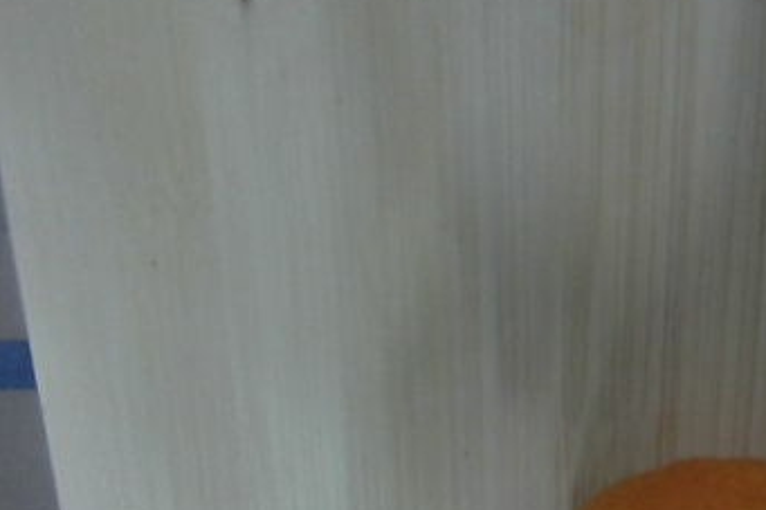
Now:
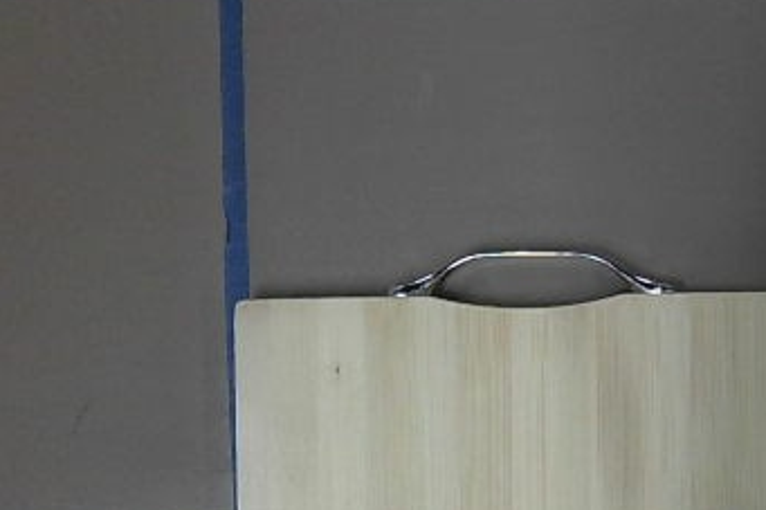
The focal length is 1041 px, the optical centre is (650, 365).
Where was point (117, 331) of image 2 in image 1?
out of view
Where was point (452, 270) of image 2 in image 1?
out of view
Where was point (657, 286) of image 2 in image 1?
out of view
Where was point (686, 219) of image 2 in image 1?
out of view
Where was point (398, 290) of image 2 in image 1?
out of view
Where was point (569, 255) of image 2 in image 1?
out of view
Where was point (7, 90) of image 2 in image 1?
out of view
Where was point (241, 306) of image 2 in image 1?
out of view
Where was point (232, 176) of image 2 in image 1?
out of view
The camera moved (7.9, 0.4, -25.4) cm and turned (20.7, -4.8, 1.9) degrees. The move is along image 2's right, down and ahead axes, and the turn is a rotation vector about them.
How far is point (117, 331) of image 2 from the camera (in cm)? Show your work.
Same point in image 1: out of view, so can't triangulate
Estimated depth: about 44.3 cm
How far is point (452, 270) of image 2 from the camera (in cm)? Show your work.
Same point in image 1: out of view, so can't triangulate
Estimated depth: about 43.7 cm
